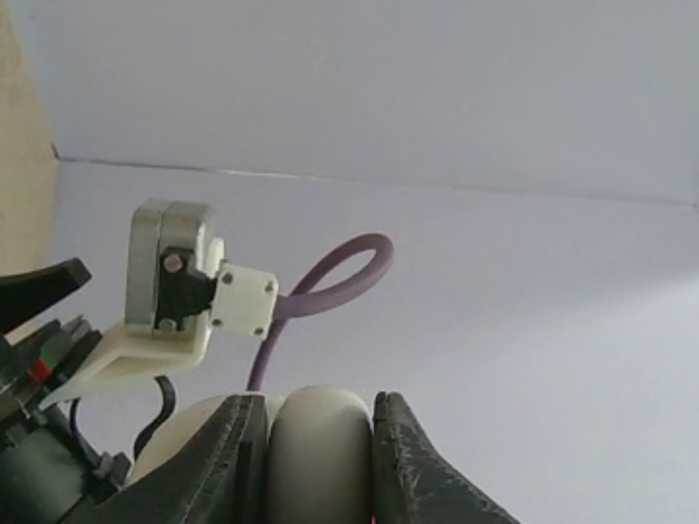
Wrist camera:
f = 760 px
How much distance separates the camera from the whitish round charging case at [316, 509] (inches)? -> About 5.0 in
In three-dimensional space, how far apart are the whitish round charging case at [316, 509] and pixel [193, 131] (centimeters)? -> About 82.7 cm
